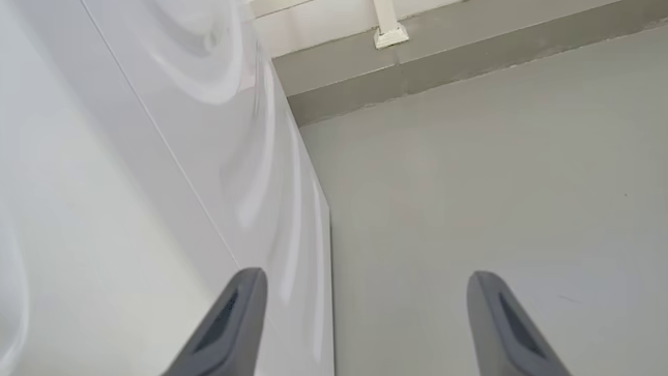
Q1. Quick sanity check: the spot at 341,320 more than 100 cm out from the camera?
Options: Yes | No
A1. No

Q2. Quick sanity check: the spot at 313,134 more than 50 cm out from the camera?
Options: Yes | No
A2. Yes

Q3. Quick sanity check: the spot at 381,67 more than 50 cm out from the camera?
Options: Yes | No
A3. Yes

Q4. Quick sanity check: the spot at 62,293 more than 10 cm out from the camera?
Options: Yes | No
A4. Yes

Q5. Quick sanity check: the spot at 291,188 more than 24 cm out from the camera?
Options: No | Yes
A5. Yes

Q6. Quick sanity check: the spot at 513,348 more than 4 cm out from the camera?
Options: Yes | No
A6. Yes

